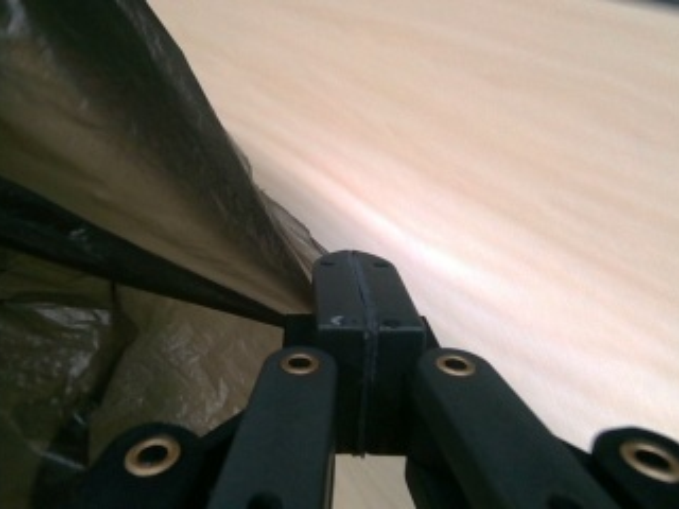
point (376, 64) range from camera (meters):
0.317
point (548, 327) minus point (315, 384) depth (meters):
0.132
point (478, 310) distance from viewpoint (meters):
0.208
range to point (595, 234) (meters):
0.221
camera range to point (561, 164) (meters):
0.246
